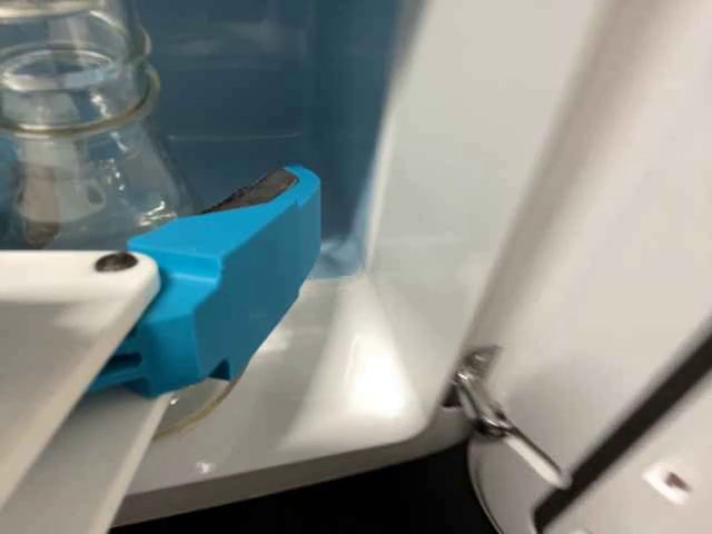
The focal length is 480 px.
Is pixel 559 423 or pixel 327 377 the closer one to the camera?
pixel 559 423

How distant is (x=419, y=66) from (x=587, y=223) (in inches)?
2.88

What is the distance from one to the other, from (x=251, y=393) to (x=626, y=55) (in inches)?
6.41

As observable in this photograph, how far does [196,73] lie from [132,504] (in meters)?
0.218

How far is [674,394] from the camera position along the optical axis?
0.342ft

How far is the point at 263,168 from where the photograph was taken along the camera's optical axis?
0.295 metres

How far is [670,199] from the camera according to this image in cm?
9.0

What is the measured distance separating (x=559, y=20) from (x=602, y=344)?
71mm

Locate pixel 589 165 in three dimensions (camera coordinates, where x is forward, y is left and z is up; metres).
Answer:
(0.100, -0.049, 0.021)

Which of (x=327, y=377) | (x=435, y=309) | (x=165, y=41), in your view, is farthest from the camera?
(x=165, y=41)

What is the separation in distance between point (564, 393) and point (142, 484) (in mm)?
137

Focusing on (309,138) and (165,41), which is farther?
(309,138)

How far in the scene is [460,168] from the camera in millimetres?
132

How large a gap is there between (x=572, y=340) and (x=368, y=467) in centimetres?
10.7

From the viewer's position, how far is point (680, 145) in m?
0.086

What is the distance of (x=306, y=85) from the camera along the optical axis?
0.288 meters

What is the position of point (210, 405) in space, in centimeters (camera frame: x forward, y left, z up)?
(18.5, 5.3, -5.2)

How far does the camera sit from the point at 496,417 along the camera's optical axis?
154mm

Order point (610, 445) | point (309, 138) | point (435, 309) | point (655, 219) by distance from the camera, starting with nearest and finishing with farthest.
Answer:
point (655, 219) < point (610, 445) < point (435, 309) < point (309, 138)

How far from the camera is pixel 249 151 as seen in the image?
0.302 meters

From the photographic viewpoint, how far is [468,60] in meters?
0.121

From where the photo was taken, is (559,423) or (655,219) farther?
(559,423)

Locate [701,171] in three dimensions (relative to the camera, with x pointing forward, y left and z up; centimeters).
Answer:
(8.4, -6.0, 1.7)
